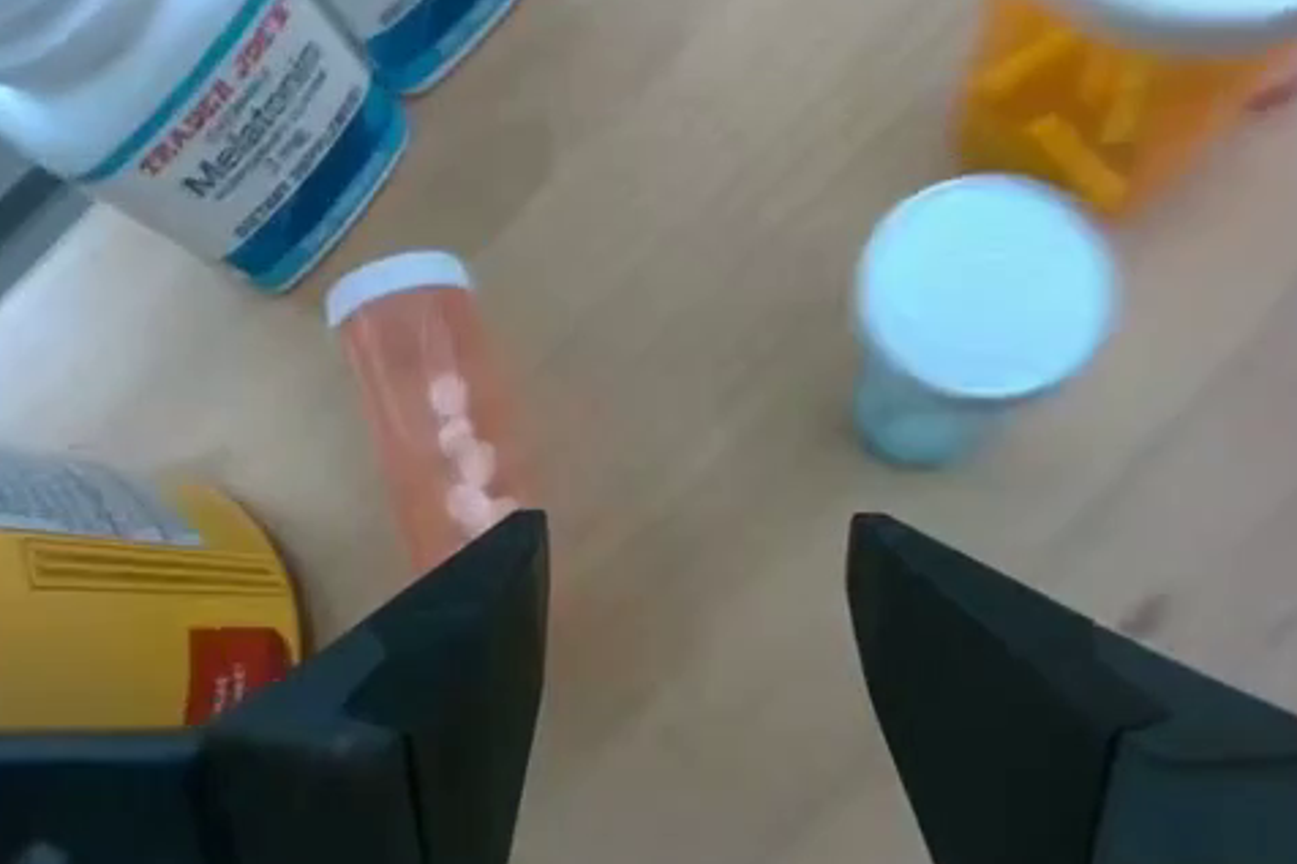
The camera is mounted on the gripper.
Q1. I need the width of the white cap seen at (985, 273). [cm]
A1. 2.7 cm

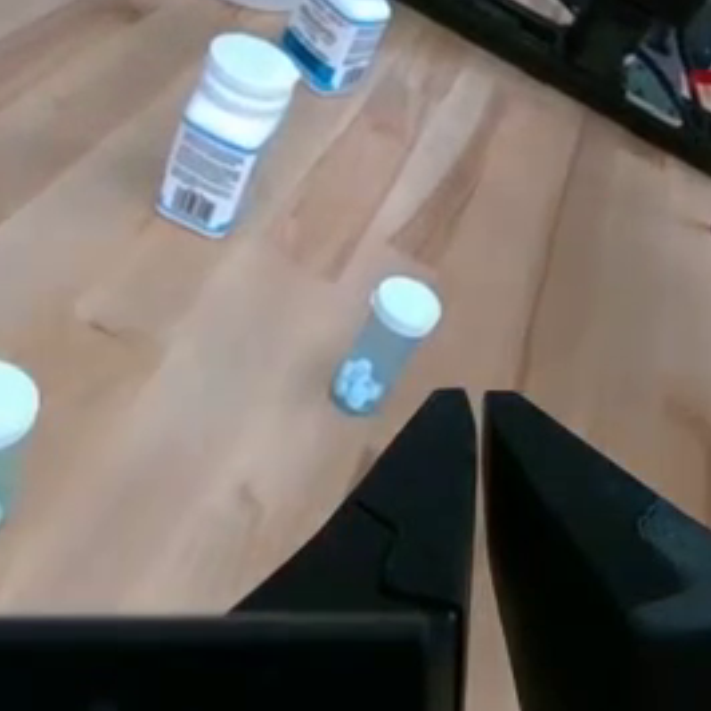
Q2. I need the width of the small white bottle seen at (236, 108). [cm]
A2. 3.6 cm

